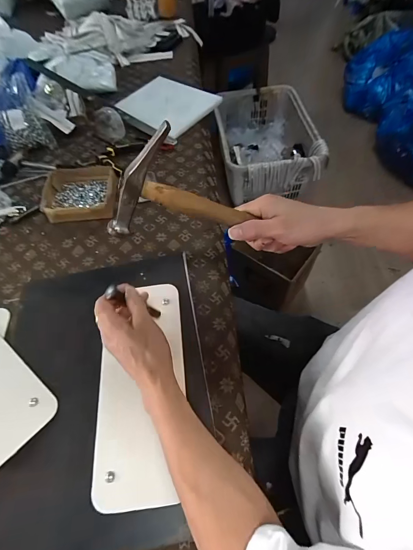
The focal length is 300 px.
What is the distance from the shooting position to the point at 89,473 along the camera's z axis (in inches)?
14.50

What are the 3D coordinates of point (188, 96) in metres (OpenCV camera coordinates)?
(-0.053, -0.511, 0.844)

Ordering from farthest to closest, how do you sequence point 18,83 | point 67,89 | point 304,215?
point 67,89
point 18,83
point 304,215

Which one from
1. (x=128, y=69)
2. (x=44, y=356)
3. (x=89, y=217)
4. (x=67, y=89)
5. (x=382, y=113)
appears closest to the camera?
(x=44, y=356)

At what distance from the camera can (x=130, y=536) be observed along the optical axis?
1.112 ft

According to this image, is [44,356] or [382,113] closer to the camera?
[44,356]

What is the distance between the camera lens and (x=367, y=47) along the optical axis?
1.975 m

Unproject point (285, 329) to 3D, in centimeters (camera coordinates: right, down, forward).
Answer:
(16.5, 11.3, 61.4)

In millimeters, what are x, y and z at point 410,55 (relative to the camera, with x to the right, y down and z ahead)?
(1229, -1318, 1778)

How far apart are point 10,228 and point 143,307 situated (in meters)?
0.411

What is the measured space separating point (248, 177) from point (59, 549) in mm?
1298

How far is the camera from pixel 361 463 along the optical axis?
209mm

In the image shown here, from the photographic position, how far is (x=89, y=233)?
0.591 meters

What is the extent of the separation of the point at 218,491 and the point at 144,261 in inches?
14.72

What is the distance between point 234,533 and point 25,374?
1.155ft

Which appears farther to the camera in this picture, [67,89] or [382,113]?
[382,113]

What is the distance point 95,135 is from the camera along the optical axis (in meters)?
0.765

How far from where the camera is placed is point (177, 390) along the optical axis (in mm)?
344

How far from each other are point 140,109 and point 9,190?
43.0 centimetres

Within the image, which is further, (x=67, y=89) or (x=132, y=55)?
(x=132, y=55)

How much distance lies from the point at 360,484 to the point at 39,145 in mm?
881

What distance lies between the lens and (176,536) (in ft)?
1.108

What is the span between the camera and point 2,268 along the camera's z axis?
0.558 m
